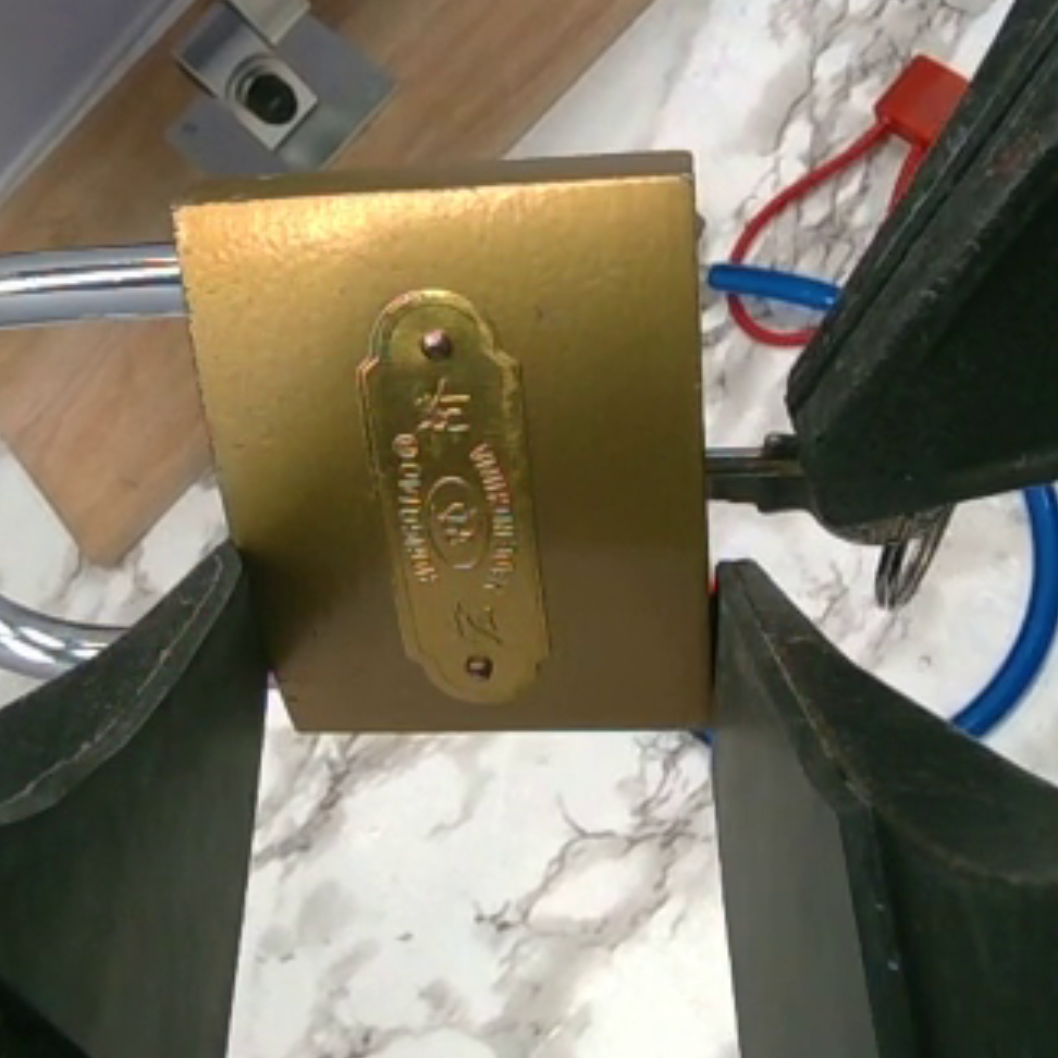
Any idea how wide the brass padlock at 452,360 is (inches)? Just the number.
1.9
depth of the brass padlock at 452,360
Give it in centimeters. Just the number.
12.3
